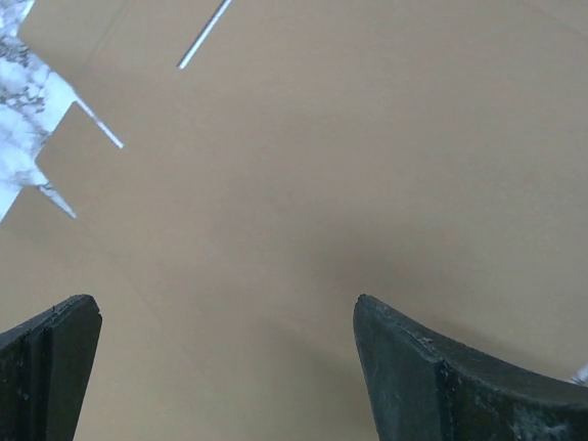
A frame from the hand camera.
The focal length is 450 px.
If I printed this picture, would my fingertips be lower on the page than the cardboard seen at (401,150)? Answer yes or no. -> yes
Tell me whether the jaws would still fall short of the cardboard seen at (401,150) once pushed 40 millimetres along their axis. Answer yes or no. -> yes
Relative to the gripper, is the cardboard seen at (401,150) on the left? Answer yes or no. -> no
